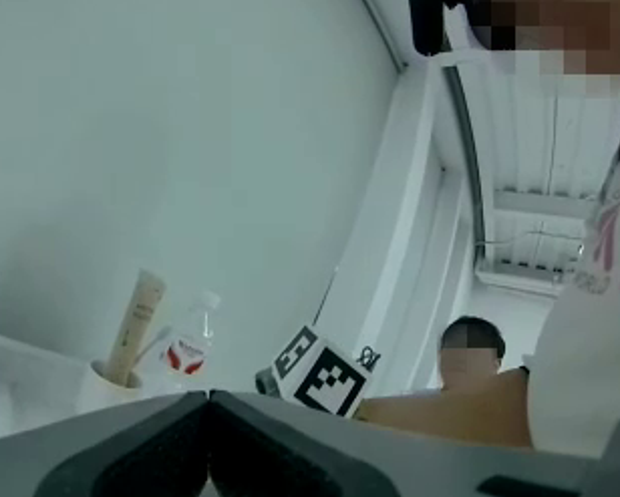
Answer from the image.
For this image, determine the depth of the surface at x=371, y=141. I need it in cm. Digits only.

143.5

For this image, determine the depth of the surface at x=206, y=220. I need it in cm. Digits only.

73.3

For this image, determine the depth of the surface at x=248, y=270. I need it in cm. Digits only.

89.0

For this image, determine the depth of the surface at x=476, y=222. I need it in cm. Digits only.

328.5

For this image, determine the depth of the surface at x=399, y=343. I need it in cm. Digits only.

206.3

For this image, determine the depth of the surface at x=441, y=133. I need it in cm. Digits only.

214.3

